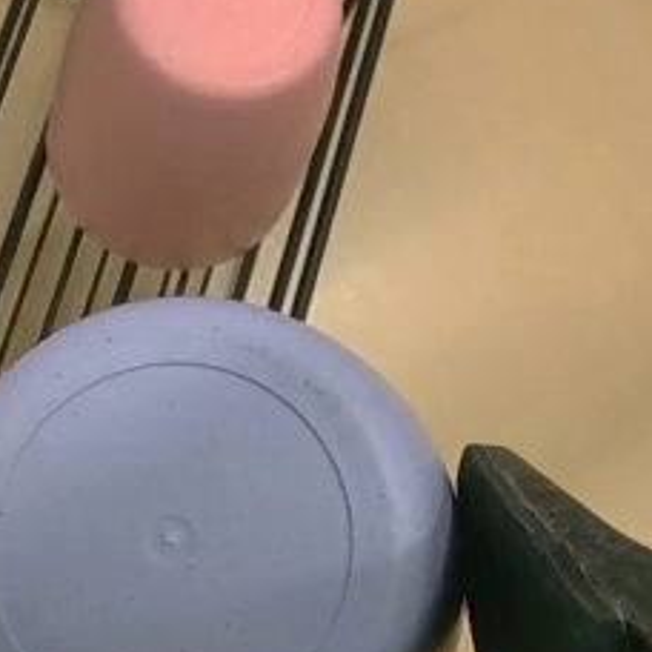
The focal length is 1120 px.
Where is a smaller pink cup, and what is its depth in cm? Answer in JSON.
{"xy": [207, 32], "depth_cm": 24.6}
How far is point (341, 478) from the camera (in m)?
0.118
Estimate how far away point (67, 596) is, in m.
0.119
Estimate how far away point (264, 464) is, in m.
0.119
